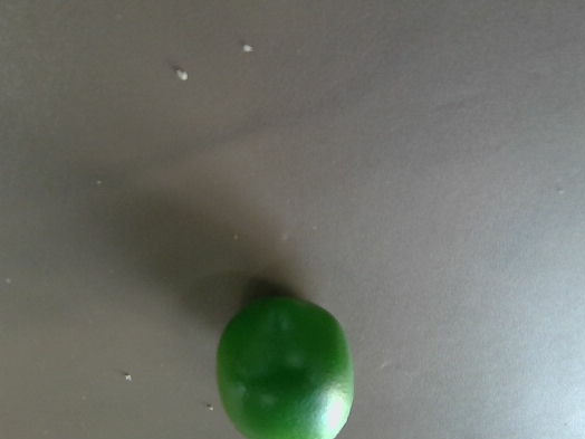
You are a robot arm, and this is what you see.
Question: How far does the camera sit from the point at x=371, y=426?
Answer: About 0.274 metres.

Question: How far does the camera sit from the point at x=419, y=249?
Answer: About 0.196 metres.

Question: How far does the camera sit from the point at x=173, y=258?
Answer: About 0.196 metres.

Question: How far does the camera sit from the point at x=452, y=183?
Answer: About 0.178 metres.

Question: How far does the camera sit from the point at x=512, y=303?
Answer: About 0.216 metres.

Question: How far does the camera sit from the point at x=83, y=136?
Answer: About 0.163 metres.

